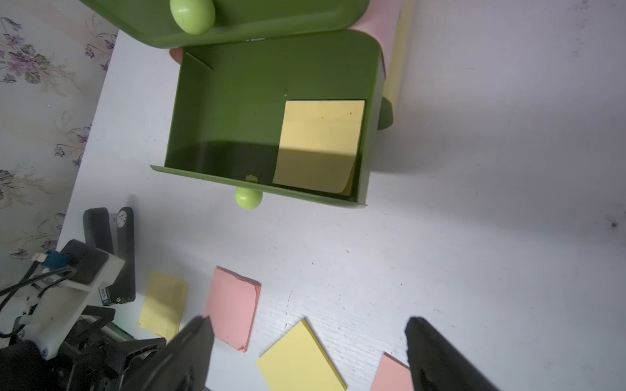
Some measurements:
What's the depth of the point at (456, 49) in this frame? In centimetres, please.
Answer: 26.4 cm
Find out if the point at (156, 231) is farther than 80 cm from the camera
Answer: no
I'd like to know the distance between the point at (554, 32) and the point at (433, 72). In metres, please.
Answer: 0.103 m
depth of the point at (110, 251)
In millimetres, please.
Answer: 369 mm
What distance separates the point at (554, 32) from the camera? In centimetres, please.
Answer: 23.6 cm
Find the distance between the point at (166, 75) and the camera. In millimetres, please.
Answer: 435 mm
